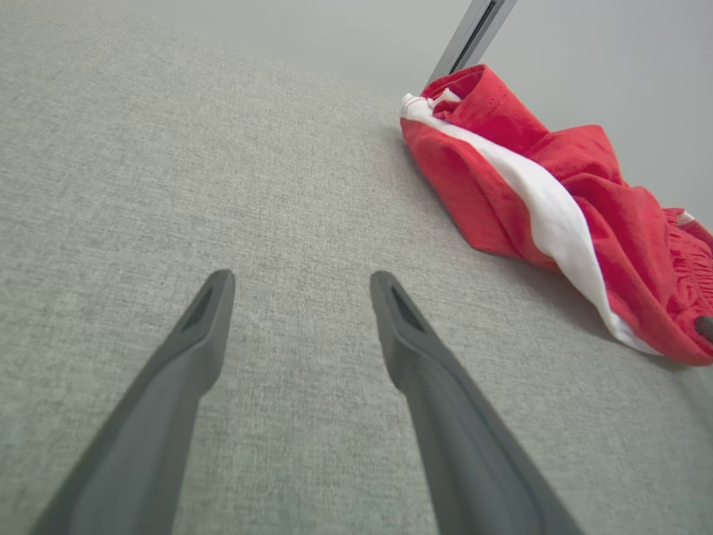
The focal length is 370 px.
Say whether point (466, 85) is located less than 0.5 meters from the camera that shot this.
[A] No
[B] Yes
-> [B] Yes
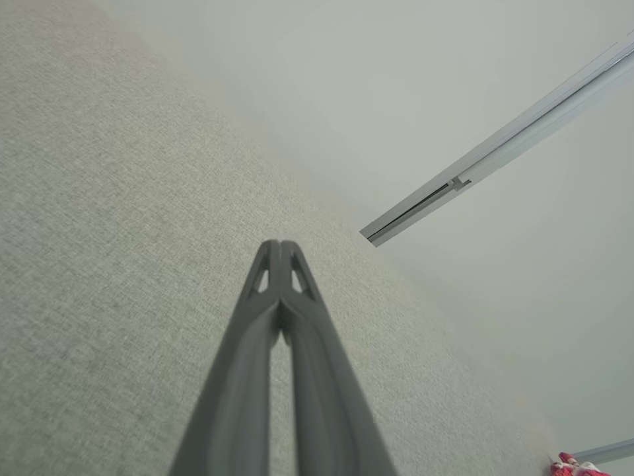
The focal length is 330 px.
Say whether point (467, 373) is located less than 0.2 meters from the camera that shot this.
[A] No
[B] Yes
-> [A] No
